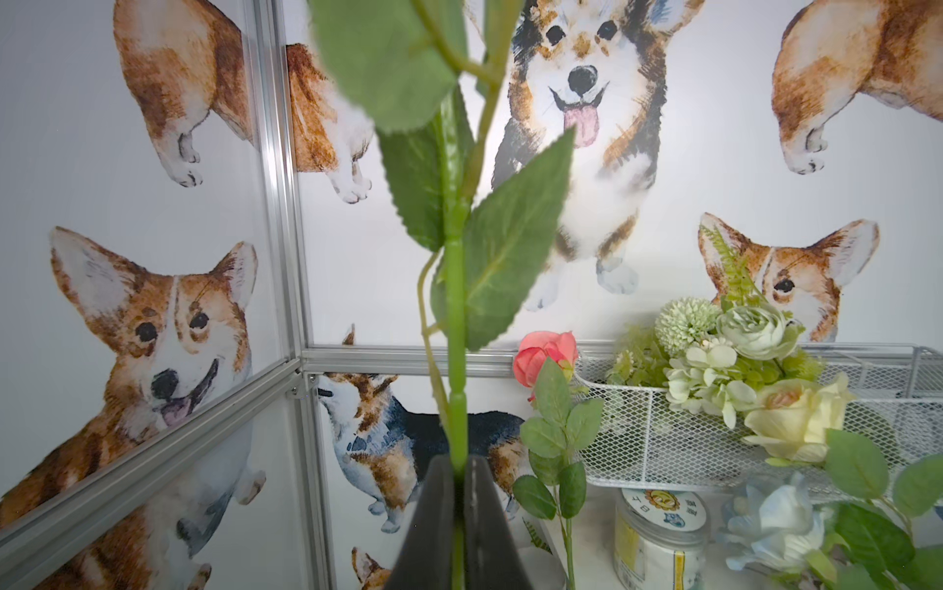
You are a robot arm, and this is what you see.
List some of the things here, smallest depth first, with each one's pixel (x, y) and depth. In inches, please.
- light blue artificial flower: [776, 525]; 10.1 in
- yellow artificial rose: [794, 417]; 10.1 in
- white artificial flower: [762, 332]; 10.8 in
- white artificial flower: [698, 382]; 11.6 in
- glass jar with lid: [661, 537]; 12.2 in
- white artificial flower: [682, 322]; 13.0 in
- pink artificial rose: [534, 349]; 14.2 in

